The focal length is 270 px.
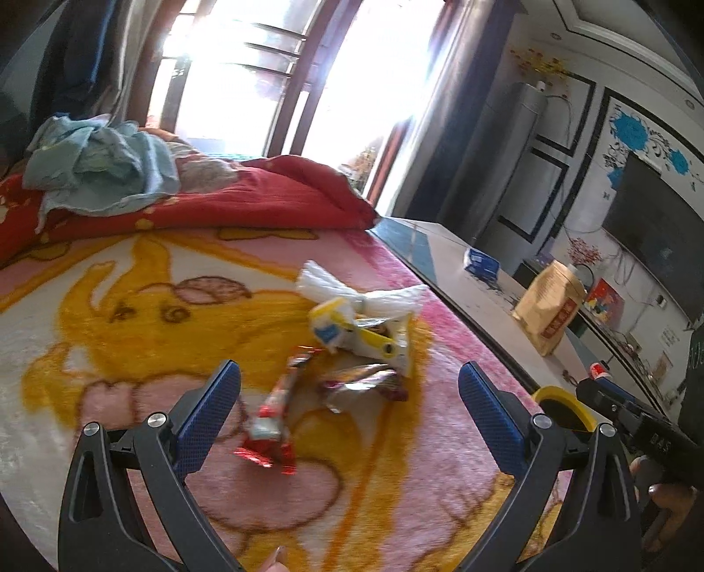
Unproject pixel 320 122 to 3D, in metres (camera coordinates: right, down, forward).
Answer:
(-0.269, -1.484, 2.069)

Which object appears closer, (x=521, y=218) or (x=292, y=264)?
(x=292, y=264)

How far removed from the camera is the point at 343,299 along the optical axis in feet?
0.799

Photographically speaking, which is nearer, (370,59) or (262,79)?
(262,79)

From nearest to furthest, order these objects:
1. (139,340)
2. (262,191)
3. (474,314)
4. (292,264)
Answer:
(139,340), (292,264), (262,191), (474,314)

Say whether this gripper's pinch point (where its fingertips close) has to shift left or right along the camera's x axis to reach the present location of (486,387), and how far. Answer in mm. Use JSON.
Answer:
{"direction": "right", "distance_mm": 51}

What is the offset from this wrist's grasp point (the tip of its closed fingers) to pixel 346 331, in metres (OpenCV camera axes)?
(-0.004, 0.003, 0.109)

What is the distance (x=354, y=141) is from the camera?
8.161 feet

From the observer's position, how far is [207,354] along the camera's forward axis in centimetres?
19.4

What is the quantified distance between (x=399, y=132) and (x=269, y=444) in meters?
2.020

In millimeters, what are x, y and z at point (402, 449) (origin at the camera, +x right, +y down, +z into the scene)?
(41, 127, 186)

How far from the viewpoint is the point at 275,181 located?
17.52 inches

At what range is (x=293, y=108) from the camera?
48.73 inches

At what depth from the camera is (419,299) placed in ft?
0.976

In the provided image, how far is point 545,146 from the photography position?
167.8 cm

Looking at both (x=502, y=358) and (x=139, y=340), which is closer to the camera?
(x=139, y=340)

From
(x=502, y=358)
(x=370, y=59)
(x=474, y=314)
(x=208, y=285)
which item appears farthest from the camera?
(x=370, y=59)

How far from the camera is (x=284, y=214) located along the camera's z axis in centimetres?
40.2

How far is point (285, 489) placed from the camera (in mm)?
133

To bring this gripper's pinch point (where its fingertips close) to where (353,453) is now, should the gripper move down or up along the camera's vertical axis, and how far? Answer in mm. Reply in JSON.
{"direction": "down", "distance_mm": 85}

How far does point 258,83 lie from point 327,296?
147.2 cm

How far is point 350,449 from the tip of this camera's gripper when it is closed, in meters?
0.093

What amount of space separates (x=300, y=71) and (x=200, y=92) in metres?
0.548

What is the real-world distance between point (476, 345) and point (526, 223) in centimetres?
227.5

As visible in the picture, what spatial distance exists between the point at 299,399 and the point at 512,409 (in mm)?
161

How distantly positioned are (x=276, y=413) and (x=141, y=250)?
0.259m

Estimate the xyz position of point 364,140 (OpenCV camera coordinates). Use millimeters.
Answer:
(143, -1545, 2498)
